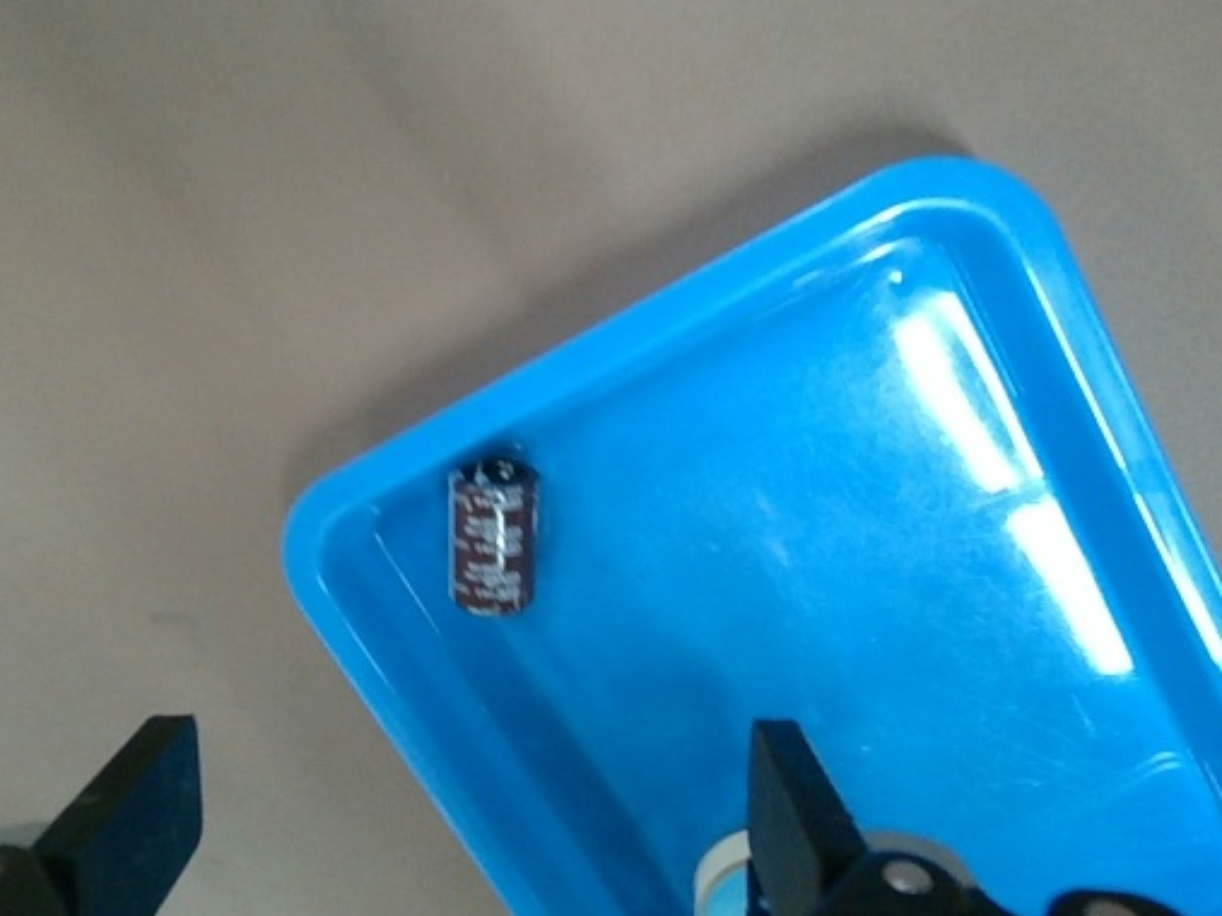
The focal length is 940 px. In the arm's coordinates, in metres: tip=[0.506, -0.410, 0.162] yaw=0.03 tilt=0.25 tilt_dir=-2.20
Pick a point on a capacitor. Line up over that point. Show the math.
Capacitor: pixel (490, 529)
Where the gripper would land: (575, 463)
Offset right in the image ≈ -0.025 m
Offset up in the image ≈ -0.013 m
Image right, in the arm's axes = (cos(yaw), sin(yaw)) = (cos(0.03), sin(0.03)) = (1.000, 0.030)
Image up, in the arm's axes = (-sin(yaw), cos(yaw)) = (-0.030, 1.000)
Move = offset right × image right + offset up × image up = -0.025 × (1.000, 0.030) + (-0.013) × (-0.030, 1.000) = (-0.025, -0.014) m
New position = tip + move = (0.506, -0.410) + (-0.025, -0.014) = (0.481, -0.424) m
Length of the move = √((-0.025)² + (-0.014)²) = 0.029 m
Lined up already (within 0.02 m)? 0.029 ≥ 0.02, so no
